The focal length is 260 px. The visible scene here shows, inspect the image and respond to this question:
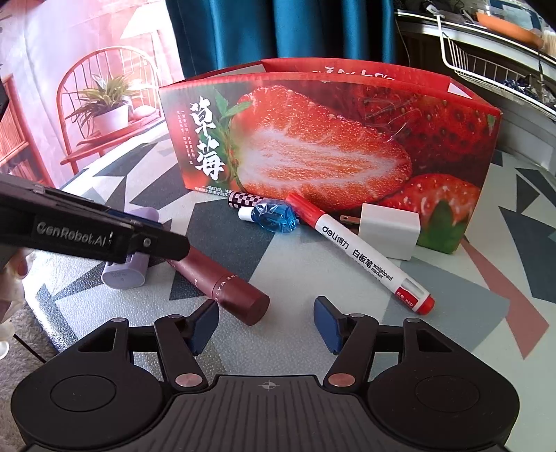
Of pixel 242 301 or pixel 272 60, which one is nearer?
pixel 242 301

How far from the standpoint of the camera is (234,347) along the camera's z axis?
6.04 inches

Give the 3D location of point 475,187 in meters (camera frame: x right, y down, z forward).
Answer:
(0.150, -0.040, 0.137)

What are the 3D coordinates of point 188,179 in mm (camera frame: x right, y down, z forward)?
(-89, -74, 289)

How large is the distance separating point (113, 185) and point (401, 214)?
388 mm

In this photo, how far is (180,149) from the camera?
26.2cm

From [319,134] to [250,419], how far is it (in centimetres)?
18.2

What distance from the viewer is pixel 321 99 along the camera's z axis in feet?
0.52

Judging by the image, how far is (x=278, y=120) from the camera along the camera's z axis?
18.6 centimetres

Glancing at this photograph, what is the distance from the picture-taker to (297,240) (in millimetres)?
217

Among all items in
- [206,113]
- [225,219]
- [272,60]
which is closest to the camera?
[206,113]

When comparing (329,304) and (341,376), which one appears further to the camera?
(329,304)

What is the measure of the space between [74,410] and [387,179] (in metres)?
0.21

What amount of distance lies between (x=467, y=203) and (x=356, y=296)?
0.11 meters

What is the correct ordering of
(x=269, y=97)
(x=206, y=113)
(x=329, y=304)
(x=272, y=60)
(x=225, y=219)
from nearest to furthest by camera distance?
(x=329, y=304) → (x=269, y=97) → (x=206, y=113) → (x=225, y=219) → (x=272, y=60)

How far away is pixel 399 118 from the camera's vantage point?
0.14 metres

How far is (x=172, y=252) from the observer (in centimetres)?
15.0

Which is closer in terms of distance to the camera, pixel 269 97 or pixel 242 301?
pixel 242 301

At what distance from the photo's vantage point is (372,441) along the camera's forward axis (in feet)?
0.12

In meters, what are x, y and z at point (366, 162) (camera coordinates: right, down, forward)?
(0.074, -0.059, 0.173)

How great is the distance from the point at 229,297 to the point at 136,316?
3.39 inches

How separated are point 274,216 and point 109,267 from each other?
0.471 ft

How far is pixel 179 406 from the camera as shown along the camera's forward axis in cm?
4.6
